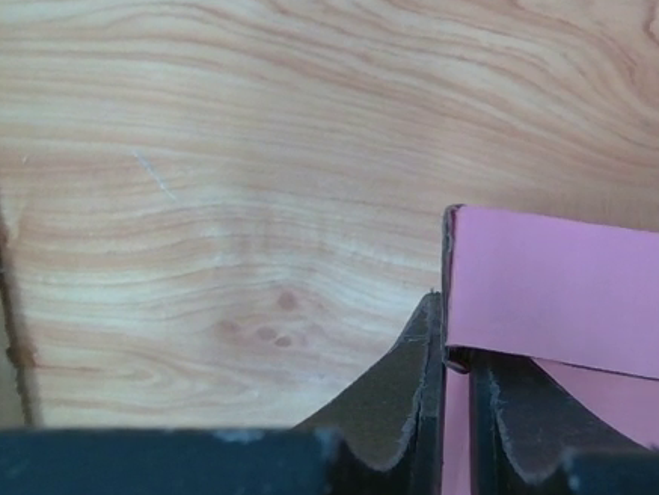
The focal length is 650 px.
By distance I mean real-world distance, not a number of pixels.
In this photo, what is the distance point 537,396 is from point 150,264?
141mm

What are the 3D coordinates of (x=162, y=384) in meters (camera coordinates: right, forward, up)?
(-0.046, 0.200, -0.039)

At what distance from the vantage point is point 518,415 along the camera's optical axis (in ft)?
0.261

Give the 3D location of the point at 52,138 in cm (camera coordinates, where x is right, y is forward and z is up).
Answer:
(-8.1, 21.4, 3.3)

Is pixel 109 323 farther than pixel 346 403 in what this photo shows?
Yes

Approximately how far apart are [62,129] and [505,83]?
0.133 meters

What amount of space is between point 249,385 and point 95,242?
63mm

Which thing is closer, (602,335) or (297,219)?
(602,335)

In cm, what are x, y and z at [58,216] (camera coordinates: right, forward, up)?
(-7.8, 21.2, 0.9)

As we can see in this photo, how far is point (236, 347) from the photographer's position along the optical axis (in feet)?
0.639

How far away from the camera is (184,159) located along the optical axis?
0.665ft

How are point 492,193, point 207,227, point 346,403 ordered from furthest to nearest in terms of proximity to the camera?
point 207,227, point 492,193, point 346,403

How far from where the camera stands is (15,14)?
0.723ft

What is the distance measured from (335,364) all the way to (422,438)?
0.112m

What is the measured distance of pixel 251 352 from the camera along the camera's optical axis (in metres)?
0.194

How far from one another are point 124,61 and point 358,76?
72 mm

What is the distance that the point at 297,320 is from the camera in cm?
19.1

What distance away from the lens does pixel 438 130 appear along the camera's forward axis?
0.183m

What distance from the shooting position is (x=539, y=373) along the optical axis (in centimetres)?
9.5

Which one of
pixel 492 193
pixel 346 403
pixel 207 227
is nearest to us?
pixel 346 403

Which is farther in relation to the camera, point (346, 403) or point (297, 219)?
point (297, 219)

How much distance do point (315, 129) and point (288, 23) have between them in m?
0.033

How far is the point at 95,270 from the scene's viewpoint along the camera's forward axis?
8.17 inches
